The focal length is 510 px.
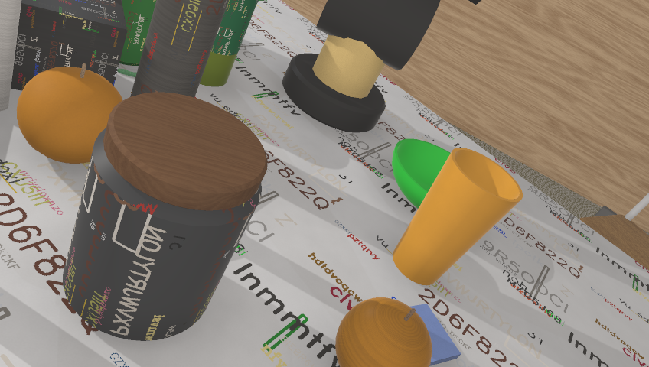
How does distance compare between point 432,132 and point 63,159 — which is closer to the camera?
point 63,159

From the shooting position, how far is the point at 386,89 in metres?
0.797

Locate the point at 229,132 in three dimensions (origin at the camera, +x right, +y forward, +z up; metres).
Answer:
(-0.051, 0.277, 0.028)

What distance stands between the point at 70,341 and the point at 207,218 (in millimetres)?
112

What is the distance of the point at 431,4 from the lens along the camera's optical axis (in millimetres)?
551

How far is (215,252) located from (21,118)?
0.607 feet

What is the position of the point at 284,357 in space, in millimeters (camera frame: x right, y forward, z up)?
(-26, 328, -112)

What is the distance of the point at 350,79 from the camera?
60.3cm

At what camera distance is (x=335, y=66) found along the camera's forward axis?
1.966ft

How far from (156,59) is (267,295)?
0.704 ft

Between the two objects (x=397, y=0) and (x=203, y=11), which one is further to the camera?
(x=397, y=0)

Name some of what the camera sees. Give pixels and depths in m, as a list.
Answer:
- jar [161,214]: 0.234 m
- cup [454,215]: 0.402 m

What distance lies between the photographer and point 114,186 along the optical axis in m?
0.235

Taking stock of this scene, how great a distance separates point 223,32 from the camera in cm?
52.1

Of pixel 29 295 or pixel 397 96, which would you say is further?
pixel 397 96

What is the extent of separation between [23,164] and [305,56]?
0.381 meters

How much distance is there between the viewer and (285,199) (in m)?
0.461

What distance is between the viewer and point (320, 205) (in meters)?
0.477
